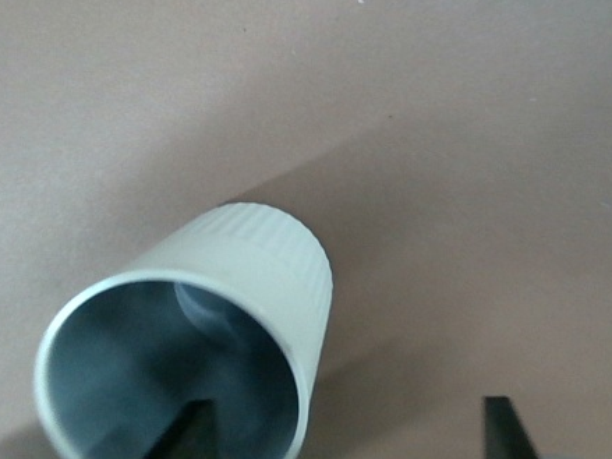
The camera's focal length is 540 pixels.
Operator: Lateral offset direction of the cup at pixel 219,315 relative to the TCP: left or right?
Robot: left
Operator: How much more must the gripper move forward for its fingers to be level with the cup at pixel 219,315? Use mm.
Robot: 59 mm
